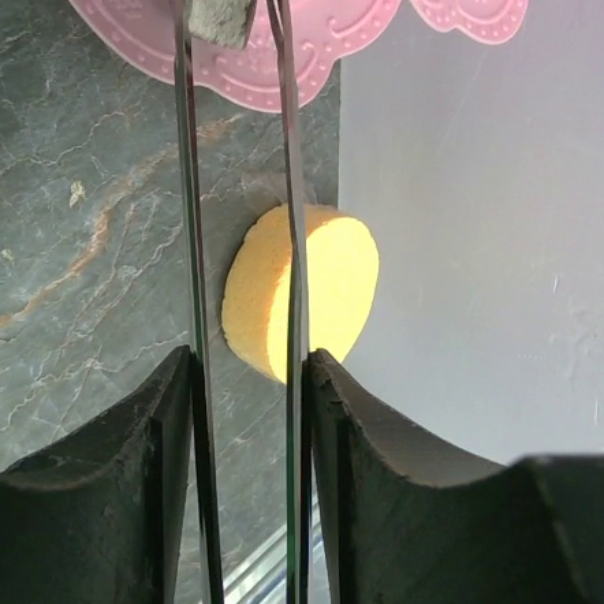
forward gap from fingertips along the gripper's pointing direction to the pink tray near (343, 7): 9 inches
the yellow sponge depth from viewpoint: 13 inches
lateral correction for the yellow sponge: right
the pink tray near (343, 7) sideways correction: 2 inches right
